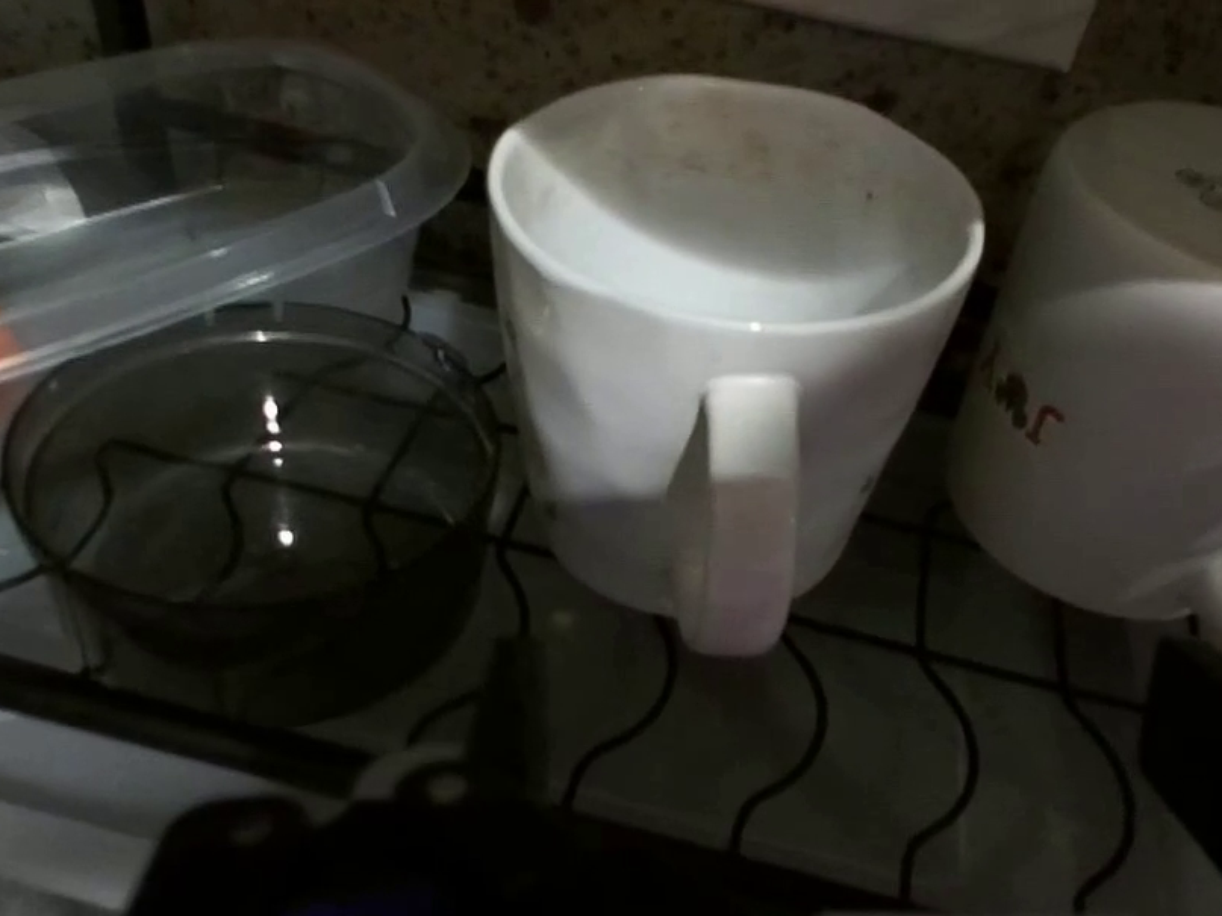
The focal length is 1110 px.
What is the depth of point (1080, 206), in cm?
24.8
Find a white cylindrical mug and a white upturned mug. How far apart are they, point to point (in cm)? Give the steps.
White cylindrical mug: pixel (627, 448), depth ~ 22.4 cm
White upturned mug: pixel (1171, 370), depth ~ 24.5 cm
Offset across the image ~ 12.1 cm
Depth offset = 24.5 - 22.4 = 2.1 cm
Distance = sqrt(offset across the image**2 + depth offset**2) = sqrt(12.1**2 + 2.1**2) = 12.3 cm
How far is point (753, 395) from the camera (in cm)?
20.0
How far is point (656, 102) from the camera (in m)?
0.266
